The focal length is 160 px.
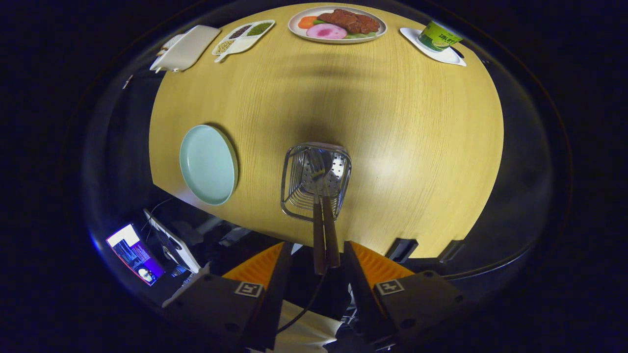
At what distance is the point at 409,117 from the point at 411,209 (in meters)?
0.20

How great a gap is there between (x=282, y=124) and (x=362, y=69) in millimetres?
188

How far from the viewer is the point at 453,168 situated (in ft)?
0.77

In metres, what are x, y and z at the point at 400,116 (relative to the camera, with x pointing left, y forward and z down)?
(-0.140, 0.226, -0.130)

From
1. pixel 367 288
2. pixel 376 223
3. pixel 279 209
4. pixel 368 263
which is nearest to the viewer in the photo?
pixel 367 288

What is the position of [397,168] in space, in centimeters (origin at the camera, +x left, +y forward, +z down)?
(-14.0, 25.8, -3.0)

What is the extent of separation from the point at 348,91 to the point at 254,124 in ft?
0.62

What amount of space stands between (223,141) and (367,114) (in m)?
0.29

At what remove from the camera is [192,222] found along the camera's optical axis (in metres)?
0.97

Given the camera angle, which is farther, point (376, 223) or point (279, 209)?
point (279, 209)

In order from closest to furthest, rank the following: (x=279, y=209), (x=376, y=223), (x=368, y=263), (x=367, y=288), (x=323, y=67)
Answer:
1. (x=367, y=288)
2. (x=368, y=263)
3. (x=323, y=67)
4. (x=376, y=223)
5. (x=279, y=209)

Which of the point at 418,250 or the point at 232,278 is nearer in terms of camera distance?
the point at 232,278

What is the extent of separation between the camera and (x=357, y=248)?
0.388 ft

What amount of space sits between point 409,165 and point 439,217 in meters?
0.16

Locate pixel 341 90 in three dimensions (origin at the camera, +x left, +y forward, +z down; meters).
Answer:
(-0.041, 0.229, -0.179)

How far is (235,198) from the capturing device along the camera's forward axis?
0.35 meters

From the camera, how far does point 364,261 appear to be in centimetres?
9.9

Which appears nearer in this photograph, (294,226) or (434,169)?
(434,169)

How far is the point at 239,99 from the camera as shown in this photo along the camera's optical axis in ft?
0.86

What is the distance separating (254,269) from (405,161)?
0.28 meters

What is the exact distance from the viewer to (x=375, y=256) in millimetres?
104

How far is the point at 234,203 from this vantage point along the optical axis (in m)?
0.35

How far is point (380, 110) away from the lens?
22.9 cm
